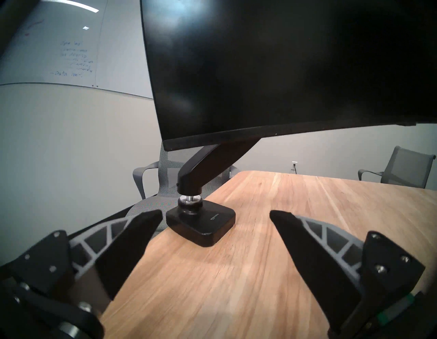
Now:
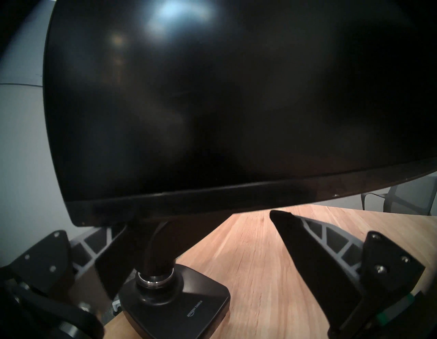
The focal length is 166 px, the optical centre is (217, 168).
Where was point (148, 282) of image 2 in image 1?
[186, 202]
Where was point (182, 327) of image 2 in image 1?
[208, 224]
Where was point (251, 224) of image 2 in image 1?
[250, 187]
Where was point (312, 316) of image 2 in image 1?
hidden
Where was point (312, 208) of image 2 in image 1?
[302, 177]
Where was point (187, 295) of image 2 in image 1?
[209, 211]
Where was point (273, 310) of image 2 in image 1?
[263, 225]
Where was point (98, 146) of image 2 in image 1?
[183, 116]
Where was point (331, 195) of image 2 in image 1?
[273, 134]
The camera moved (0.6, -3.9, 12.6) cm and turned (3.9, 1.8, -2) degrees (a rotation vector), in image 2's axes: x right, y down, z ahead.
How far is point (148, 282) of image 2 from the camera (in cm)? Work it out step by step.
In image 1: (186, 202)
Lens distortion: too large to triangulate
Depth ≈ 14.9 cm
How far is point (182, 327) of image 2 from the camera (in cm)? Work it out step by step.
In image 1: (208, 224)
Lens distortion: too large to triangulate
Depth ≈ 12.4 cm
